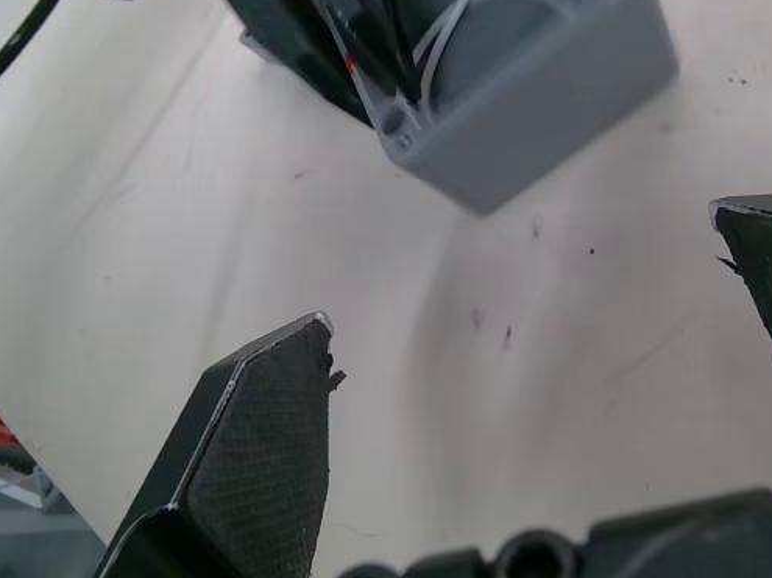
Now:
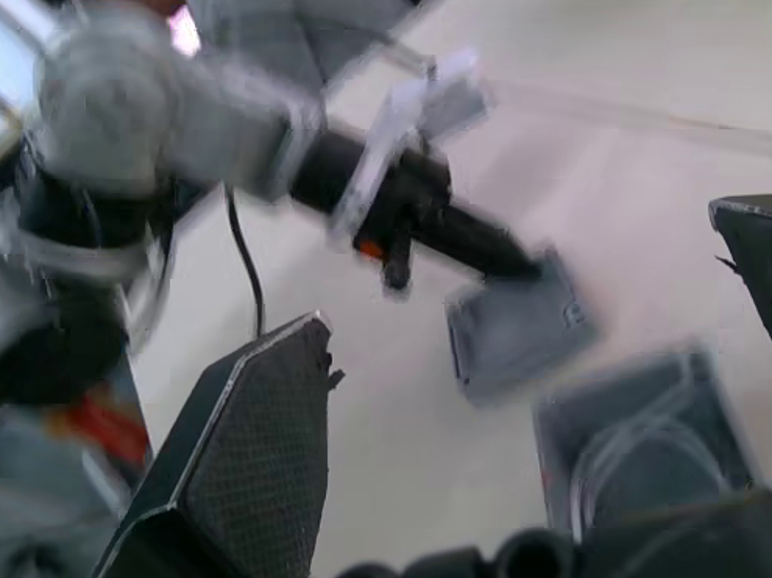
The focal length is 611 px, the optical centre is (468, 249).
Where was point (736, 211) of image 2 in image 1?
on the gripper
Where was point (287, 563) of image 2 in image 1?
on the gripper
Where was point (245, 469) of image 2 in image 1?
on the gripper
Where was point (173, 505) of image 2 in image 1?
on the gripper
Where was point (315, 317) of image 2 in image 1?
on the gripper
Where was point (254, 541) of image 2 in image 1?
on the gripper
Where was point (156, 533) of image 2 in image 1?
on the gripper
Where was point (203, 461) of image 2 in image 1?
on the gripper
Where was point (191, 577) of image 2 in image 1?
on the gripper
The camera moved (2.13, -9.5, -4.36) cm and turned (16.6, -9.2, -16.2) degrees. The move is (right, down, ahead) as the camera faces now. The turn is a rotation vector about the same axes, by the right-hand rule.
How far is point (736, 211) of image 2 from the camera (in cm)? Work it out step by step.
Match in image 1: it moves with the camera, so can't triangulate
Depth by eye ~ 9.2 cm
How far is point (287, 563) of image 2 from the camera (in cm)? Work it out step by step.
Match in image 1: it moves with the camera, so can't triangulate
Depth by eye ~ 7.6 cm
